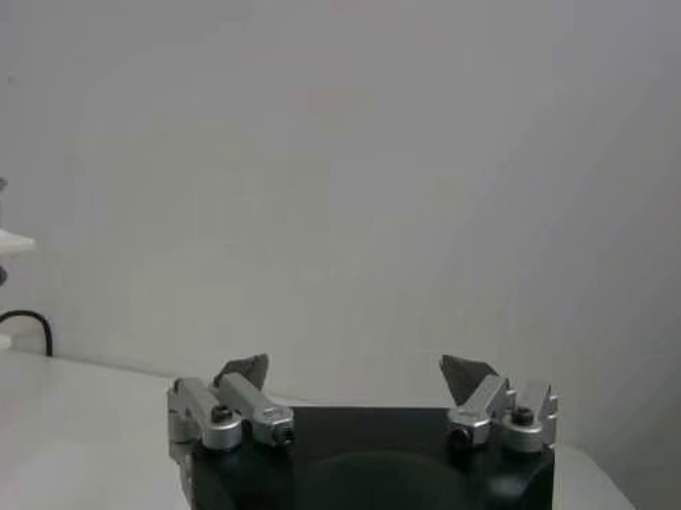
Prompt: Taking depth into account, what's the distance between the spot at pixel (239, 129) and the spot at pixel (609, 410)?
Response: Around 20.5 inches.

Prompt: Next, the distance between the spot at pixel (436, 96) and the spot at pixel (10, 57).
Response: Around 19.8 inches.

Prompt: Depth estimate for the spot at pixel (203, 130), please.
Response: Around 20.8 inches.

